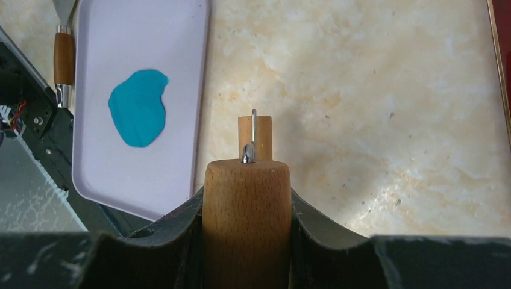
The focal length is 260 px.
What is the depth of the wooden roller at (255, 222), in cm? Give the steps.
Actual size: about 2.8 cm
Endpoints: (202, 223), (290, 222)
Size in pixels = sqrt((290 - 202)^2 + (223 - 222)^2) = 88 px
Depth = focal length * actual size / size in pixels = 260 * 2.8 / 88 = 8.3 cm
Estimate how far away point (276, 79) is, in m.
0.286
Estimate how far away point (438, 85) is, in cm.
23.1
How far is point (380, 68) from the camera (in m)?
0.247
